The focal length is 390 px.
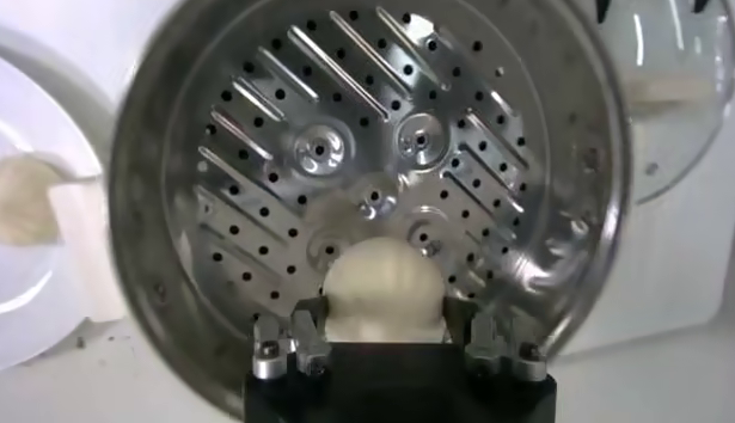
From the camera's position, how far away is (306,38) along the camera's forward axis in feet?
0.796

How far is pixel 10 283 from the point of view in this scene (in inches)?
14.53

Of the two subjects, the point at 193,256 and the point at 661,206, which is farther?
the point at 661,206

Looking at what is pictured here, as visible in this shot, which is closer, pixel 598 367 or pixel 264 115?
pixel 264 115

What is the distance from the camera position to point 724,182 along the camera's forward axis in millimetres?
530

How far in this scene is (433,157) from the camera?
0.277m

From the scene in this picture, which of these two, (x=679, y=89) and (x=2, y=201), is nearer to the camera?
(x=2, y=201)

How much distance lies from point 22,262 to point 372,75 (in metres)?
0.374

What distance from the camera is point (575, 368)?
1.758 feet

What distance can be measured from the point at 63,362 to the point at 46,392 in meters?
0.040

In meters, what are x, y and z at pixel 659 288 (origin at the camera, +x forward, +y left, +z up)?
(0.555, -0.418, -0.110)

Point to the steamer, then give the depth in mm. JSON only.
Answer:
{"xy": [220, 171], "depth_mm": 253}

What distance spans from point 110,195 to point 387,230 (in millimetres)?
170

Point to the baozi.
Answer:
(383, 290)

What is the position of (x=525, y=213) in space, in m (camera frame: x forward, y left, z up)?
(0.303, -0.122, -0.001)

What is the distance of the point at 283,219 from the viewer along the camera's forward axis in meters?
0.270

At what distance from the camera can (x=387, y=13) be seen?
0.249 meters

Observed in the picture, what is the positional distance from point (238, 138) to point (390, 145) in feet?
0.328

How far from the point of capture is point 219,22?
0.687 feet
